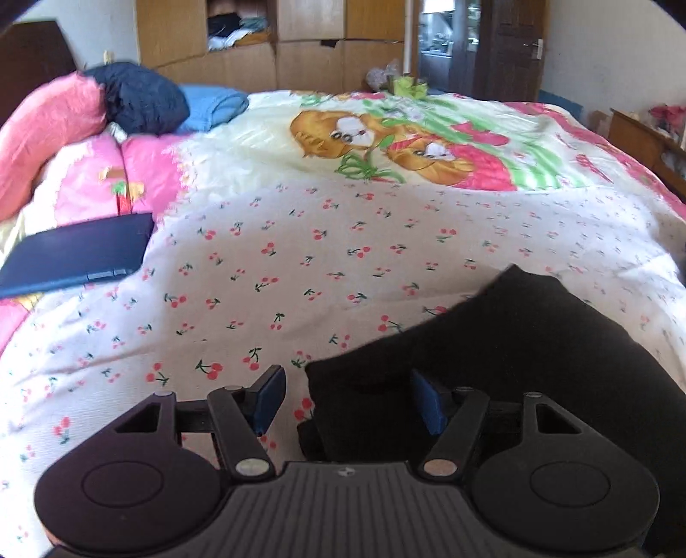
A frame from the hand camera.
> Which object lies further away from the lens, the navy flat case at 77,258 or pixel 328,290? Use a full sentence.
In terms of distance to the camera, between the navy flat case at 77,258 and pixel 328,290 the larger belongs to the navy flat case at 77,258.
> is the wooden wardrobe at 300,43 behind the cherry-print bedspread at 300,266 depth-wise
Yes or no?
yes
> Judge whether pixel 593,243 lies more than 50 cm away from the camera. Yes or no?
no
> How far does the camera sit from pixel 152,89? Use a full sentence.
Pixel 152,89 sits 44 cm from the camera.
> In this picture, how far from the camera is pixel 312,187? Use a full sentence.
The distance from the camera to pixel 312,187 is 33 cm.
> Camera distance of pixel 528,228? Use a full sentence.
Pixel 528,228 has a depth from the camera of 32 cm.
